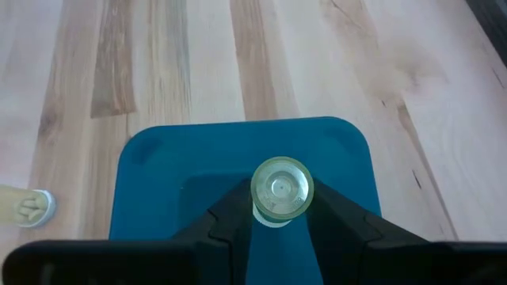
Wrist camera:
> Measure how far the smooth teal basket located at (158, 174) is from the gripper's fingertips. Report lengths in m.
0.09
